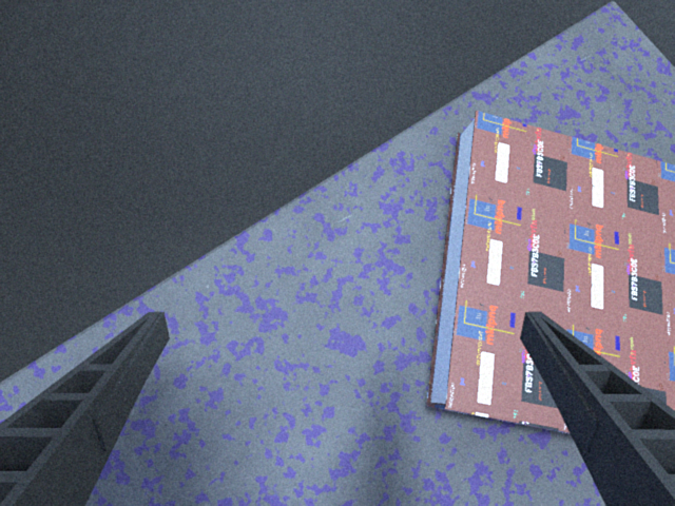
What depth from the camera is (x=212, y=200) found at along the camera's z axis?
1110 millimetres

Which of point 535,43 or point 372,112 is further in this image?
point 535,43

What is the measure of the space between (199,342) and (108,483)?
73 mm

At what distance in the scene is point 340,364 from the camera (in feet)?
0.789

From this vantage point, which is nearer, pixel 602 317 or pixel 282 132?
pixel 602 317

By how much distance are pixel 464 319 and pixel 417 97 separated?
1.181 metres

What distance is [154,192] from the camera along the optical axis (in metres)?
1.090

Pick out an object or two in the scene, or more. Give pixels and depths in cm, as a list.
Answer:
- book (554,259): 25.1 cm

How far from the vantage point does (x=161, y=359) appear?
22.6 centimetres

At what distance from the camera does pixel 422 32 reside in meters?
1.368

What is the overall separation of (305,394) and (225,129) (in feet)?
3.437

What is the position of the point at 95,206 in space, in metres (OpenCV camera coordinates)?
(-0.560, -0.109, 1.057)

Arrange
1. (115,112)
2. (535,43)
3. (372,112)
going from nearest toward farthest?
1. (115,112)
2. (372,112)
3. (535,43)

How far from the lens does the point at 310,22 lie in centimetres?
130.5

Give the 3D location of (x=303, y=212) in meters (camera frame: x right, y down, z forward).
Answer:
(-0.020, -0.023, 0.260)

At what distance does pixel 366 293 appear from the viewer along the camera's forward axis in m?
0.254

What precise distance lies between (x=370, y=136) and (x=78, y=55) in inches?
30.30

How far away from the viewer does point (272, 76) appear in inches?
48.61
